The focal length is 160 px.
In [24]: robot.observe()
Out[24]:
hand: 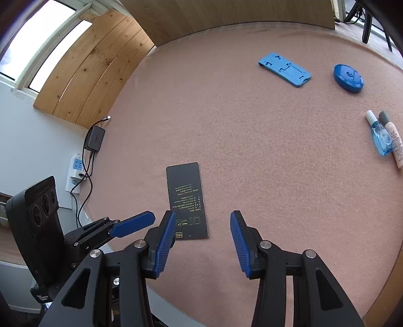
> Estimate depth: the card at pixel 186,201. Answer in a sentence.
In camera coordinates, the card at pixel 186,201 has a depth of 0.189m.
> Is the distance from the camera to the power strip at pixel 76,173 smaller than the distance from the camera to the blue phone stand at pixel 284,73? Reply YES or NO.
NO
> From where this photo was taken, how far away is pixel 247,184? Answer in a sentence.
Relative to the camera, pixel 247,184 sits at a depth of 0.159m.
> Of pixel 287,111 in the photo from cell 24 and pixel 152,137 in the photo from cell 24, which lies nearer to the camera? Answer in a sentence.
Of pixel 287,111 in the photo from cell 24 and pixel 152,137 in the photo from cell 24, the camera is closer to pixel 287,111 in the photo from cell 24.
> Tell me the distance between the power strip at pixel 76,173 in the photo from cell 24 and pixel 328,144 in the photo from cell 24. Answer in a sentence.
The 3D distance between the power strip at pixel 76,173 in the photo from cell 24 and pixel 328,144 in the photo from cell 24 comes to 0.546m.
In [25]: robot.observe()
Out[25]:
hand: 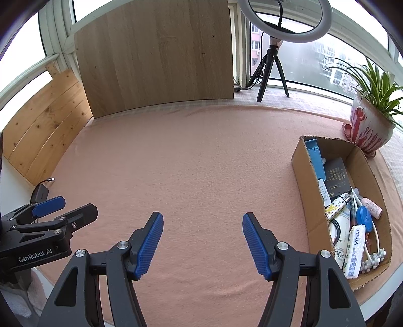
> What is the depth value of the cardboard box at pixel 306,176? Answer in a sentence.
Looking through the camera, the cardboard box at pixel 306,176 is about 0.206m away.
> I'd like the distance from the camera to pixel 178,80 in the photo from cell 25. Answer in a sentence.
Pixel 178,80 in the photo from cell 25 has a depth from the camera of 0.409m.
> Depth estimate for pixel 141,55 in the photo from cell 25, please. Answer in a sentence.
Seen from the camera, pixel 141,55 in the photo from cell 25 lies at a depth of 0.347m.
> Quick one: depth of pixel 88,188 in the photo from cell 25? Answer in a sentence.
Pixel 88,188 in the photo from cell 25 appears at a camera distance of 0.288m.
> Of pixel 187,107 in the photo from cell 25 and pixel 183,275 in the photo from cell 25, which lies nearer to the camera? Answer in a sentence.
Between pixel 187,107 in the photo from cell 25 and pixel 183,275 in the photo from cell 25, the lens is nearest to pixel 183,275 in the photo from cell 25.
